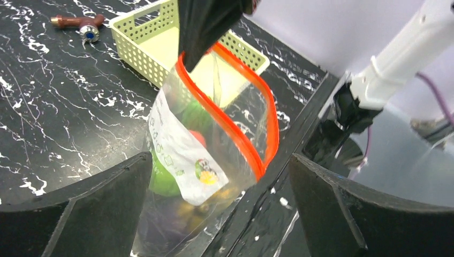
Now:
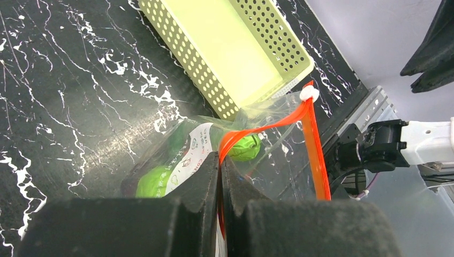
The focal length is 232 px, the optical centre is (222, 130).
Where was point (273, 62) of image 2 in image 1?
[239, 72]
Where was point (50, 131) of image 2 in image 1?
[59, 157]
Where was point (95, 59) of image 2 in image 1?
[90, 99]
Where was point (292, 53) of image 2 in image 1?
[250, 59]
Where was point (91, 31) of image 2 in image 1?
[85, 80]
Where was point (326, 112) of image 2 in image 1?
[301, 101]
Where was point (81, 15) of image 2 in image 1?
[75, 72]
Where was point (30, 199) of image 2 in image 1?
hidden
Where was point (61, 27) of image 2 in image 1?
[62, 83]
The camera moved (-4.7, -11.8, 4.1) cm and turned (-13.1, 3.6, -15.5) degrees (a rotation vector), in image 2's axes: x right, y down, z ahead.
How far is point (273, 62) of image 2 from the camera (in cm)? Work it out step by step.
In image 1: (239, 72)
Lens distortion: small
Without the rotation = (239, 72) rotated by (13.1, -3.6, 15.5) degrees = (249, 18)
Disparity in y = 18 - 62 = -44 px
Pixels from centre = 18 - 130 = -112 px
Depth = (focal length * move down - pixels from centre * move ahead) / disparity = (232 * (-11.8) - (-112) * 4.1) / (-44) = (-2737.6 - (-459.2)) / (-44) = -2278.4 / (-44) = 51.8 cm
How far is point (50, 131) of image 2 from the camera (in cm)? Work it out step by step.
In image 1: (59, 157)
Lens distortion: small
Without the rotation = (59, 157) rotated by (13.1, -3.6, 15.5) degrees = (38, 54)
Disparity in y = 54 - 131 = -77 px
Pixels from centre = 54 - 130 = -76 px
Depth = (focal length * move down - pixels from centre * move ahead) / disparity = (232 * (-11.8) - (-76) * 4.1) / (-77) = (-2737.6 - (-311.6)) / (-77) = -2426 / (-77) = 31.5 cm
